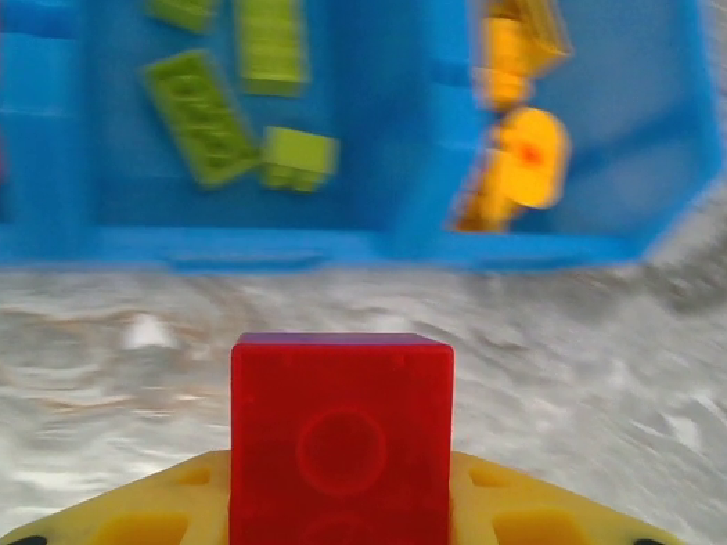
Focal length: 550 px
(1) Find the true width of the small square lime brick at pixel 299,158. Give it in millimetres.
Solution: ~35 millimetres.
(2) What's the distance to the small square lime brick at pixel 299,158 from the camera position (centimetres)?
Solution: ~27.3 centimetres.
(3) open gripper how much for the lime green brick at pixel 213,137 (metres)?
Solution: ~0.035 metres.
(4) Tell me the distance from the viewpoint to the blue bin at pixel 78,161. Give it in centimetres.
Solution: ~18.4 centimetres.
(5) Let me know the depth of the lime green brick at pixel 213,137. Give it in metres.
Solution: ~0.271 metres.
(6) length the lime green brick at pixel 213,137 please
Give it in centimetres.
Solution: ~6.7 centimetres.
